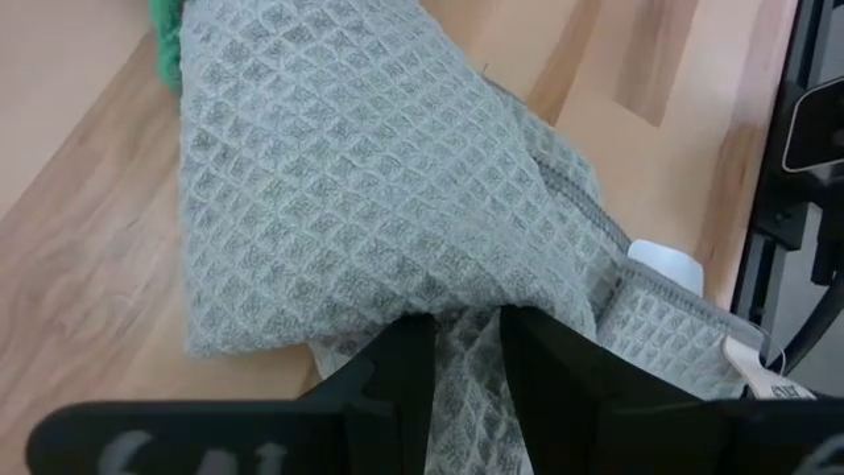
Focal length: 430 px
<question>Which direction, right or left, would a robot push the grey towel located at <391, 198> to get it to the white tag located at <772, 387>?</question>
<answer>Right.</answer>
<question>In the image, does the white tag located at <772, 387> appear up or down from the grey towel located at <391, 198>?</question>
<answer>Down.</answer>
